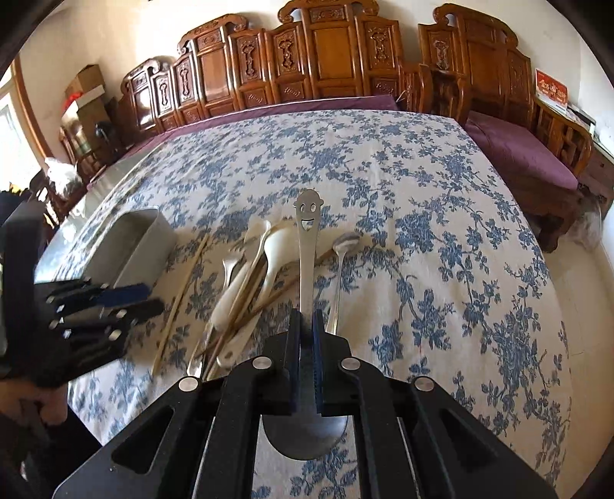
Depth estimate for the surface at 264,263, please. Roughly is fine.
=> 10 inches
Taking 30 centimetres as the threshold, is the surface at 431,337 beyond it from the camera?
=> No
